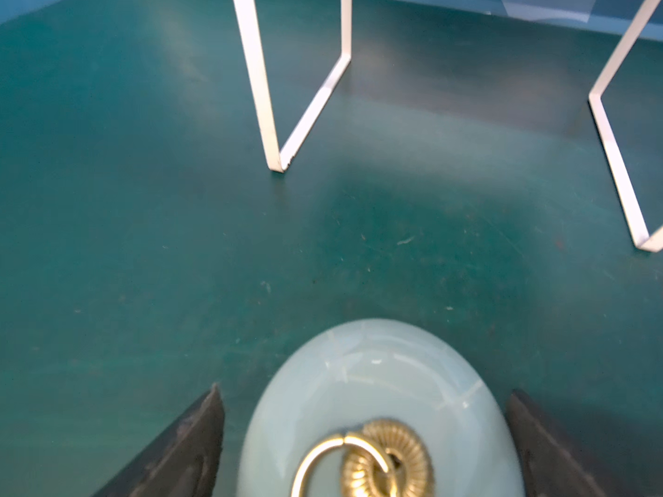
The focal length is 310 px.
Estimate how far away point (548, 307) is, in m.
0.210
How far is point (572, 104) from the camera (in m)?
0.361
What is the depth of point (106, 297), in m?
0.200
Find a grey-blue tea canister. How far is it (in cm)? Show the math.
Position in the image: (375, 383)
Endpoints: (249, 424), (505, 424)
Span in pixels = 505 - 249 = 256 px
Real span ≈ 6.7 cm
Depth = focal length · real span / span in pixels = 310 · 6.7 / 256 = 8.1 cm
